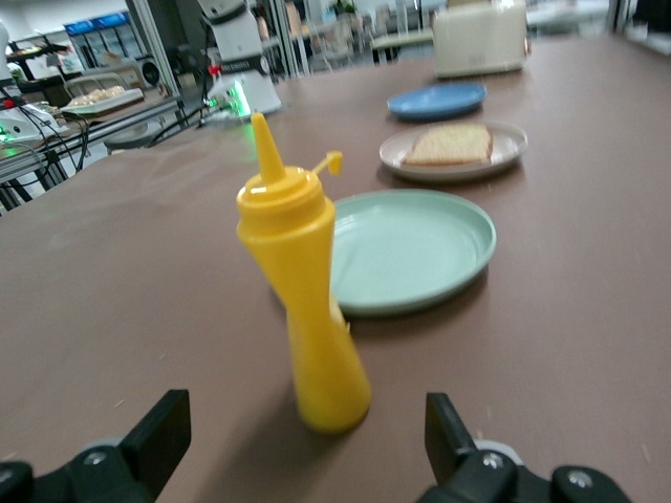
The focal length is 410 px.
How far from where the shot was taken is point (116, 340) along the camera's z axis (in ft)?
1.150

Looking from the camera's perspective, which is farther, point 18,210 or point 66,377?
point 18,210

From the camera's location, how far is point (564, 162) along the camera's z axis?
509 millimetres

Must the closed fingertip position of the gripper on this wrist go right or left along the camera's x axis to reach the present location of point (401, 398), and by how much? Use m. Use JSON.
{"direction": "right", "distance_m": 0.050}

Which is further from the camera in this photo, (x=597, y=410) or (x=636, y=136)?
(x=636, y=136)

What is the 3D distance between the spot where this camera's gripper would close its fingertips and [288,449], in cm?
8.9

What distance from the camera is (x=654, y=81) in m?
0.758

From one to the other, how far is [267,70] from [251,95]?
87mm

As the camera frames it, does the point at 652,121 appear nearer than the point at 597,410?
No

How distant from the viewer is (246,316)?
0.347 meters

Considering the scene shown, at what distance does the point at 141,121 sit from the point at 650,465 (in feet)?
6.638

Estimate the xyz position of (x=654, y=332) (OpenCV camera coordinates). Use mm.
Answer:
(206, 52, 261)

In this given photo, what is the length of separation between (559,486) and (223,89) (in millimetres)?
1137

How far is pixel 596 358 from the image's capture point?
0.251 meters

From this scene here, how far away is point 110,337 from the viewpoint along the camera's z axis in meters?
0.353

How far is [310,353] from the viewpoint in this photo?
0.201 meters

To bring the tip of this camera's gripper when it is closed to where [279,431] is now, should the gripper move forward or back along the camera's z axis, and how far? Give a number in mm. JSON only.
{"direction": "forward", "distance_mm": 81}

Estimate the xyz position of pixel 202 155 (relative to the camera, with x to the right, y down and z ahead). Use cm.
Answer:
(-28.0, -20.2, 83.6)

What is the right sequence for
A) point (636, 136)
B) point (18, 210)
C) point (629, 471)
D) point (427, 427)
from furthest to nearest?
point (18, 210)
point (636, 136)
point (629, 471)
point (427, 427)

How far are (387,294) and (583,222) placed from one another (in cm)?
21.4

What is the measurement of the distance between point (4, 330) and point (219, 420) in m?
0.285

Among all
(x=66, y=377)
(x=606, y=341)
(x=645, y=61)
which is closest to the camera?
(x=606, y=341)

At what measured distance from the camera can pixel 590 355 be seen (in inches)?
9.97

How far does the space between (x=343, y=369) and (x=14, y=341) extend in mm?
347

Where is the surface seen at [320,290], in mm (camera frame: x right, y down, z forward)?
(-8, 17, 185)

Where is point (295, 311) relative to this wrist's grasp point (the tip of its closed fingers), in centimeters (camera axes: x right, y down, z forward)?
(-0.9, -3.3, 2.4)

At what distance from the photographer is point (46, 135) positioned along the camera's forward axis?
141.4 cm
